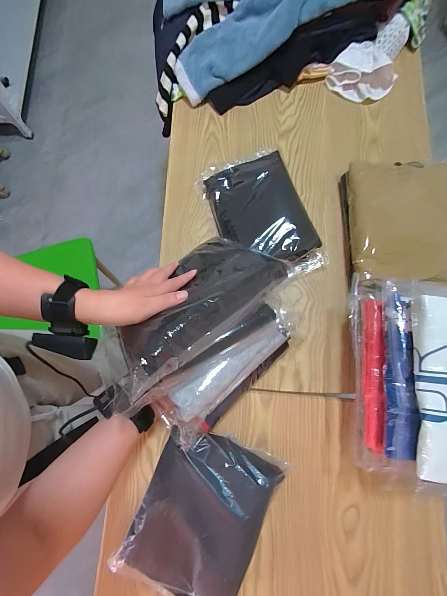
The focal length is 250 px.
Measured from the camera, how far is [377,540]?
406 mm

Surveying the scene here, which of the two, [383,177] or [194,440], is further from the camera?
[383,177]

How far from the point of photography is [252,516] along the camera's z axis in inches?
13.70

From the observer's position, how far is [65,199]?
1.531m

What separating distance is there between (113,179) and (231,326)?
160.9 cm

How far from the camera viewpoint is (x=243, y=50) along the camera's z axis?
0.631m

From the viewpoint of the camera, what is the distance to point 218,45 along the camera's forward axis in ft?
2.102

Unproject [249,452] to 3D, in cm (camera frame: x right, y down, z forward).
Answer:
(4.4, 26.8, 40.7)

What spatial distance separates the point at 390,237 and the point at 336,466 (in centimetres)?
43.8

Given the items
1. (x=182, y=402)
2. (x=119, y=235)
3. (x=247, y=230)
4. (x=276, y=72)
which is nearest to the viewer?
(x=182, y=402)

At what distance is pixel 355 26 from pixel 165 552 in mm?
1111

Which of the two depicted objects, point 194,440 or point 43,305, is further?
point 194,440

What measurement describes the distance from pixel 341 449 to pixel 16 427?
529 millimetres

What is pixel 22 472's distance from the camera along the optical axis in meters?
0.331

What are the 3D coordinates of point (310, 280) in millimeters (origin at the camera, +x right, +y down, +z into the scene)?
(177, -30, 532)

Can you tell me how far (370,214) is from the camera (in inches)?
20.86

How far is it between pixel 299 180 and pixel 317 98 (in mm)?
230

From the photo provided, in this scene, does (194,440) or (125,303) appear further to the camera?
(194,440)

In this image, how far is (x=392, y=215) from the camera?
1.725 feet

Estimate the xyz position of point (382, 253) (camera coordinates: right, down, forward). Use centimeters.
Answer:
(29.9, -7.7, 50.3)

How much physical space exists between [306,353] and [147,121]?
1.799 meters

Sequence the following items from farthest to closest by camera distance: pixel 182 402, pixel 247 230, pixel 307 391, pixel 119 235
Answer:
pixel 119 235, pixel 247 230, pixel 307 391, pixel 182 402

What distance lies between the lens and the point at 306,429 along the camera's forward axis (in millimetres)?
448
